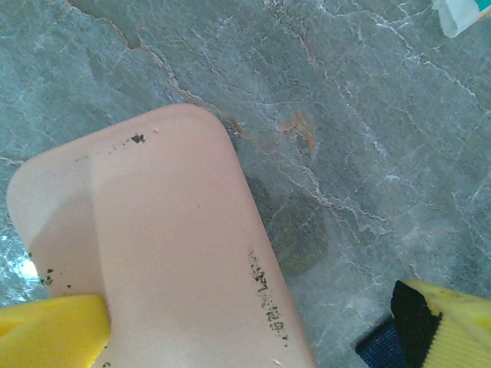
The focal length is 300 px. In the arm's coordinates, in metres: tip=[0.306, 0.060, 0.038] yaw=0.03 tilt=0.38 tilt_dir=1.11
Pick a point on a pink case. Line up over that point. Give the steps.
Pink case: at (169, 245)
Spot straight below the gripper: (245, 296)
Offset right in the image: about -0.021 m
Offset up in the image: about 0.018 m
Image right, in the arm's axes = (cos(yaw), sin(yaw)) = (cos(0.03), sin(0.03)) = (1.000, 0.030)
Image up, in the arm's axes = (-sin(yaw), cos(yaw)) = (-0.030, 1.000)
Move = offset right * image right + offset up * image up = -0.021 * (1.000, 0.030) + 0.018 * (-0.030, 1.000) = (-0.022, 0.017) m
Goal = tip + move = (0.306, 0.060) + (-0.022, 0.017) = (0.284, 0.077) m
Length of the move = sqrt((-0.022)^2 + 0.017^2) = 0.028 m
Lined up already (within 0.02 m)? 0.028 >= 0.02, so no
